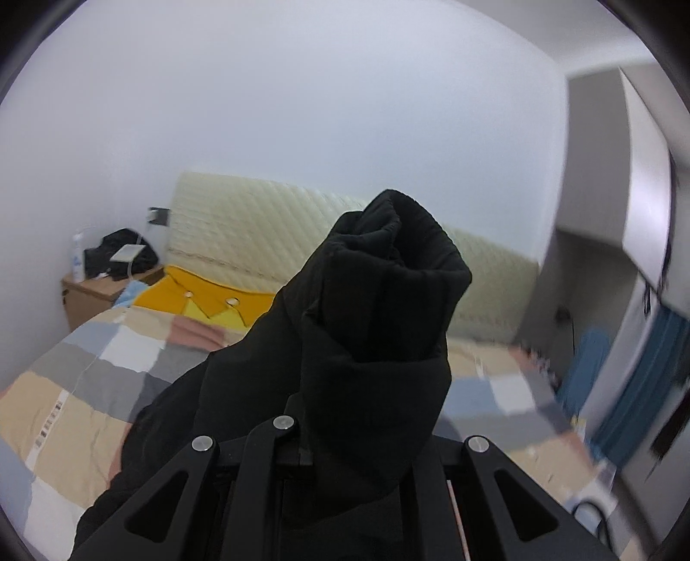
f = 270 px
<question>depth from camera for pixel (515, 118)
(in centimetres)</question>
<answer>88.6 centimetres.</answer>
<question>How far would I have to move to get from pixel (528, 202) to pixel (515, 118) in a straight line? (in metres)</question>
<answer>0.454 metres.</answer>
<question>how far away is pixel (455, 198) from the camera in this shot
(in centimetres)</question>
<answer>104.1 centimetres.</answer>
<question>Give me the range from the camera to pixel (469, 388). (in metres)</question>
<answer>0.791 metres.</answer>
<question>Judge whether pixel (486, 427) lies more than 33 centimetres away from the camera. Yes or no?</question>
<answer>Yes.</answer>
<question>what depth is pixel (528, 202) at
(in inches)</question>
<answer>41.3 inches.</answer>
